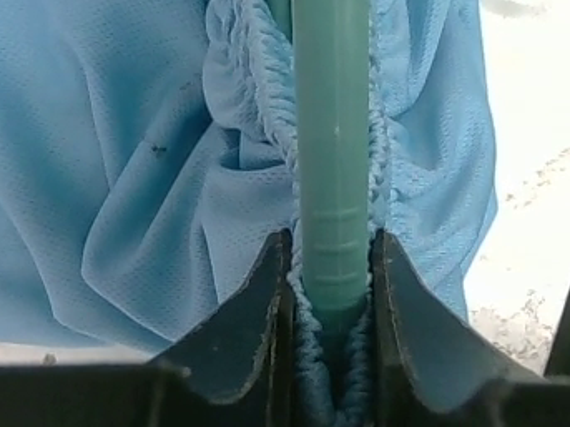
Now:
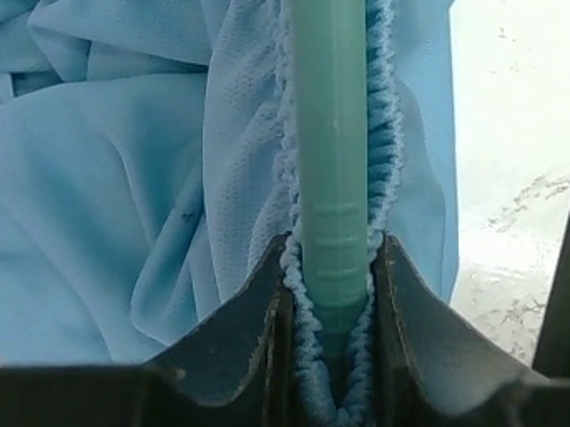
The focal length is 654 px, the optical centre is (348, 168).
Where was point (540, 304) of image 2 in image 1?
[559, 298]
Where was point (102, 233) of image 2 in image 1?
[55, 164]
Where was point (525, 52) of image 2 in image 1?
[559, 5]
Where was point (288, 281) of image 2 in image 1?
on the gripper
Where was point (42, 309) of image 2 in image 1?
out of view
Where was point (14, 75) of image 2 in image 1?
out of view
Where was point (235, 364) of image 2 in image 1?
on the gripper
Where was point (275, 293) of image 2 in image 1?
on the gripper
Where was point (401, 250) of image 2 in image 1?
on the gripper
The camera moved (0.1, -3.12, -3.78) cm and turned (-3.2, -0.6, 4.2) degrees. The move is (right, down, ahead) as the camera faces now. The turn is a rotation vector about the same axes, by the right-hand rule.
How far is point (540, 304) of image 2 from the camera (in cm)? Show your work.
Match in image 1: (559, 298)
Lens distortion: small
Without the rotation = (559, 298) rotated by (3.2, 0.6, -4.2) degrees = (572, 245)
Disparity in y = 245 - 304 = -59 px
Pixels from centre = 245 - 168 = 77 px
Depth = (focal length × move down - pixels from centre × move ahead) / disparity = (654 × (-3.12) - 77 × (-3.78)) / (-59) = (-2040.48 - (-291.06)) / (-59) = -1749.42 / (-59) = 29.7 cm
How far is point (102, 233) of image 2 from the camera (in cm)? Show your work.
Match in image 1: (55, 164)
Lens distortion: small
Without the rotation = (55, 164) rotated by (3.2, 0.6, -4.2) degrees = (62, 149)
Disparity in y = 149 - 233 = -84 px
Pixels from centre = 149 - 168 = -19 px
Depth = (focal length × move down - pixels from centre × move ahead) / disparity = (654 × (-3.12) - (-19) × (-3.78)) / (-84) = (-2040.48 - 71.82) / (-84) = -2112.3 / (-84) = 25.1 cm
